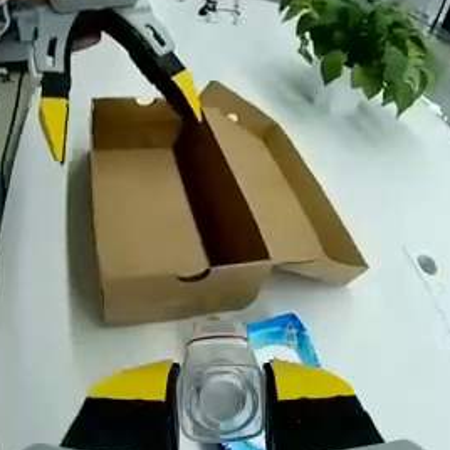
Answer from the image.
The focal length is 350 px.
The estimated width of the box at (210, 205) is 0.314 m.
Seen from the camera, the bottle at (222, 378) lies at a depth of 0.102 m.
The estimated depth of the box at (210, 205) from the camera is 0.440 m.
